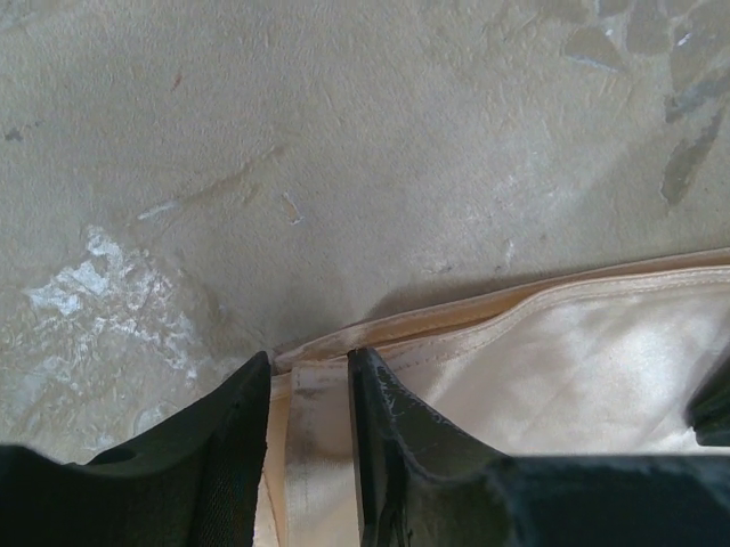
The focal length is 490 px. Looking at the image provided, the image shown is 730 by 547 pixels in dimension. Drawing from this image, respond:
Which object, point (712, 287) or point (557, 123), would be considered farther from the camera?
point (712, 287)

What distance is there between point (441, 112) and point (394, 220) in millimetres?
34

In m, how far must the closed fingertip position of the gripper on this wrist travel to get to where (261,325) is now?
0.02

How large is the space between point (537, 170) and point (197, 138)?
0.339 ft

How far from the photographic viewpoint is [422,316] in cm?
16.2

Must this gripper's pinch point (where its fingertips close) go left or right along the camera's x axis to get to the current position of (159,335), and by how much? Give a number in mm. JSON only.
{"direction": "left", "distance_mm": 47}

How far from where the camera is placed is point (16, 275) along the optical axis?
12.8cm

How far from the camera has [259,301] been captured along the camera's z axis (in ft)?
0.48

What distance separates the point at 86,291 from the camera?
5.28 inches

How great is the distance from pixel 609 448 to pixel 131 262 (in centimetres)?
19.0

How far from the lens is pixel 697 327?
18.9cm

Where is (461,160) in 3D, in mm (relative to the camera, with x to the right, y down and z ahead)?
(29, -34, 150)

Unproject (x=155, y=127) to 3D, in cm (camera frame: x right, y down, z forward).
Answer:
(-5.5, -3.9, 12.6)

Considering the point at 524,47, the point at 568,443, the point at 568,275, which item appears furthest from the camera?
the point at 568,443

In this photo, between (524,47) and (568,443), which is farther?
(568,443)

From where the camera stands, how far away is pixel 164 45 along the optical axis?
0.12 m

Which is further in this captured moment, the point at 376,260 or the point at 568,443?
the point at 568,443

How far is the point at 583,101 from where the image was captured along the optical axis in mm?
154

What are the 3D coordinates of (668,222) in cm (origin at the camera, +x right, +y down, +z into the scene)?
(10.6, -1.8, 17.6)

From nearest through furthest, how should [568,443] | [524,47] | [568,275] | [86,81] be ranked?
[86,81], [524,47], [568,275], [568,443]

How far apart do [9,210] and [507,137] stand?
0.464 feet

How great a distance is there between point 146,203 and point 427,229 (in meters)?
0.08

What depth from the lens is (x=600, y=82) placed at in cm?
15.4

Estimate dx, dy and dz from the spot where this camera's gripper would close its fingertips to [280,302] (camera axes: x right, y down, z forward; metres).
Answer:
(-0.012, -0.018, 0.002)

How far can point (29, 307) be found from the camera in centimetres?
13.1

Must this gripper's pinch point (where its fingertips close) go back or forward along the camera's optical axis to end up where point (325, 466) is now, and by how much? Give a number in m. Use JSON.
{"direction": "forward", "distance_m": 0.022}
